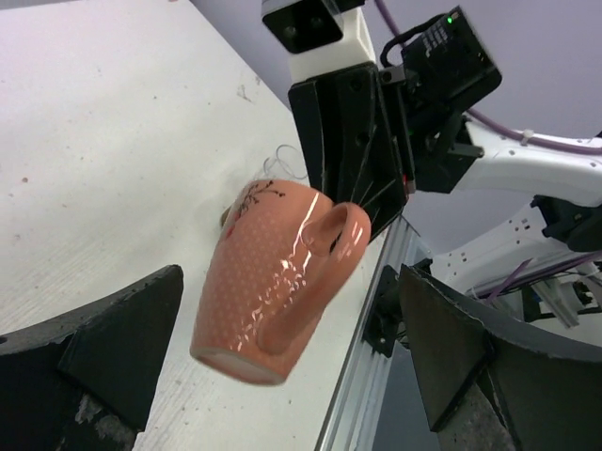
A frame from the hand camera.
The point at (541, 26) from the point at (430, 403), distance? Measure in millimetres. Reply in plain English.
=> I get 739 millimeters.
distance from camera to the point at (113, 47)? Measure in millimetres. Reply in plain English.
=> I'd estimate 572 millimeters.
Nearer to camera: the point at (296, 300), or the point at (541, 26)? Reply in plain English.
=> The point at (296, 300), by the look of it.
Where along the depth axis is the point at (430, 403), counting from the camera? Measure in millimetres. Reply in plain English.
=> It's roughly 110 millimeters from the lens.
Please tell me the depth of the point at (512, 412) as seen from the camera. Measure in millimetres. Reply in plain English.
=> Roughly 72 millimeters from the viewpoint.
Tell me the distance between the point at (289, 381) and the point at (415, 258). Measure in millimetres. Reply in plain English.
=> Roughly 498 millimeters.
